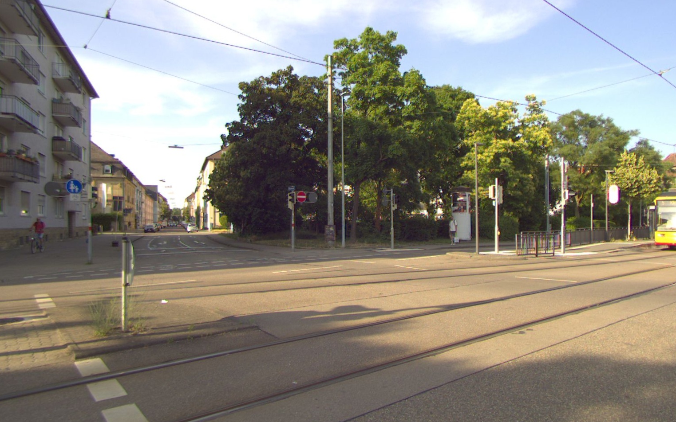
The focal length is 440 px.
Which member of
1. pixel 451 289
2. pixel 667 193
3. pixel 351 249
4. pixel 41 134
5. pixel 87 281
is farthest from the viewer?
pixel 41 134

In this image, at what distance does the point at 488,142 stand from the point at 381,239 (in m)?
15.2

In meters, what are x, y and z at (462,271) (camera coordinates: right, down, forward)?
(3.48, 1.62, 12.37)

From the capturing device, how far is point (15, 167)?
75.1ft

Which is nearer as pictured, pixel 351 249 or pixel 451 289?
pixel 451 289

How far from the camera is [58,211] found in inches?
1451

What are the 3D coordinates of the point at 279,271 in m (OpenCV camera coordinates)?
(-1.66, 1.64, 12.25)

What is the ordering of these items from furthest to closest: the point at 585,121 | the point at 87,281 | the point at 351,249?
the point at 585,121 → the point at 351,249 → the point at 87,281

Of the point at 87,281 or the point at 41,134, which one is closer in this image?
the point at 87,281

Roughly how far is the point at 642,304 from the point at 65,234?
42.5m

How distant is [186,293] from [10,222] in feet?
77.8

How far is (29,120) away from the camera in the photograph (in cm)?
2504

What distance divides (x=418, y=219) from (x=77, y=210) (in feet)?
111

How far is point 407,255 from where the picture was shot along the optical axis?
1707 cm

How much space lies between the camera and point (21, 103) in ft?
92.2

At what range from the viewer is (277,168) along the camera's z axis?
30541 millimetres

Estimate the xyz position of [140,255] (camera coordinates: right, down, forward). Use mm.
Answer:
(-9291, 2044, 20192)

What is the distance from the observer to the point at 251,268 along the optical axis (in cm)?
1299

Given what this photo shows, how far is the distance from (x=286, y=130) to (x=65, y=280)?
1746 centimetres

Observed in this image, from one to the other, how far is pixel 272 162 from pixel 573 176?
35.7 m

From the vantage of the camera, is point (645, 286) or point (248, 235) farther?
point (248, 235)

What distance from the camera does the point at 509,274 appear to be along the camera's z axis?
11769 millimetres

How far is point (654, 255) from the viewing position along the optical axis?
57.4ft
